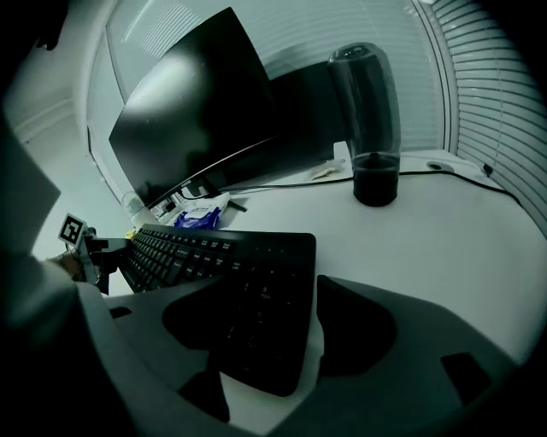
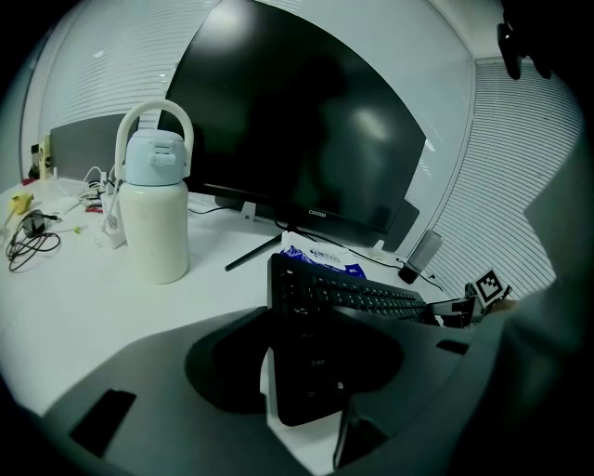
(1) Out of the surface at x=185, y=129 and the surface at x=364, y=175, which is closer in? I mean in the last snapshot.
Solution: The surface at x=185, y=129 is closest.
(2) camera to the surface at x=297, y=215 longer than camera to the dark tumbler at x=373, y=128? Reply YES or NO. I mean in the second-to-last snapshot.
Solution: YES
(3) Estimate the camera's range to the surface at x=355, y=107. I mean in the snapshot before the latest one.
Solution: Estimated at 4.2 inches.
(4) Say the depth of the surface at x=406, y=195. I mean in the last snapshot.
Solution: About 21.1 inches from the camera.
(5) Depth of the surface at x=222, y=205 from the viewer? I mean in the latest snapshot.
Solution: The surface at x=222, y=205 sits about 15.1 inches away.
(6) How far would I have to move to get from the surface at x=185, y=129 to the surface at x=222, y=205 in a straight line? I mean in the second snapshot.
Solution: Best guess: 11.3 inches.
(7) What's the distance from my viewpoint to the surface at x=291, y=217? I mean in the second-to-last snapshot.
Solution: The camera is 8.6 inches from the surface at x=291, y=217.
